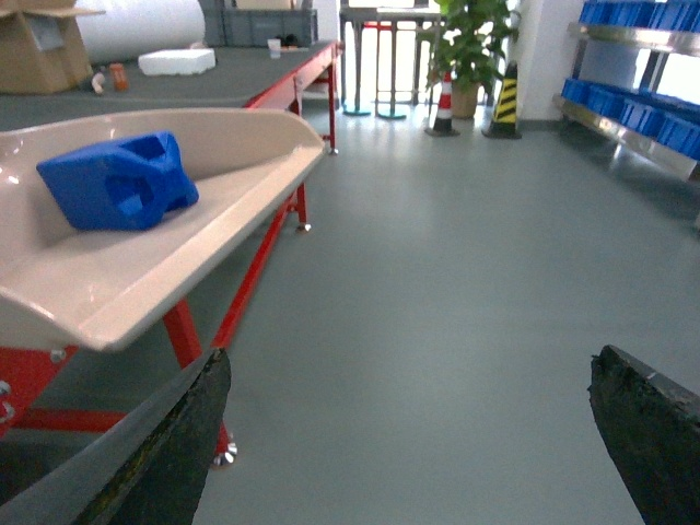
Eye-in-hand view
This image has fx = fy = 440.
From where the picture was taken, the point at x=3, y=182 is about 266 millimeters away.
The camera sees the point at x=77, y=163 at a depth of 250 millimeters.
The depth of the point at x=171, y=257 is 238 millimeters.
Depth-wise, of the point at x=660, y=469 and the point at x=222, y=466, the nearer is the point at x=660, y=469.
In camera coordinates, the point at x=623, y=445 has a depth of 85 millimeters.
Going straight from the point at x=222, y=466 to the point at x=284, y=182 covers 1169 millimeters.
The point at x=284, y=182 has a depth from the camera of 283 millimeters.
